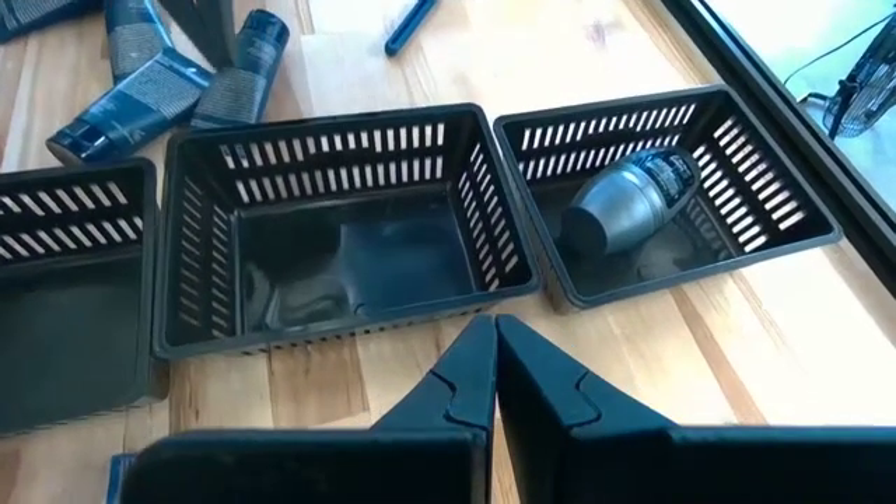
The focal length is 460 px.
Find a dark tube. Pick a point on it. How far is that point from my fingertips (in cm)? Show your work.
Where the fingertips would meet: at (501, 330), depth: about 10.9 cm
Dark tube: at (147, 104), depth: about 26.5 cm
Ahead = object depth - fingertip depth = 26.5 - 10.9 = 15.6 cm
Right of the fingertips: about -19.3 cm
Down from the fingertips: about -10.6 cm
Total distance = sqrt(ahead^2 + right^2 + down^2) = sqrt(15.6^2 + (-19.3)^2 + (-10.6)^2) = 27.0 cm
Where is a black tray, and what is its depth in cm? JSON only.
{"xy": [79, 370], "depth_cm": 20.5}
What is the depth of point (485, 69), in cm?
33.4
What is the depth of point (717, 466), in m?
0.036
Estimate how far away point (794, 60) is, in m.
1.805
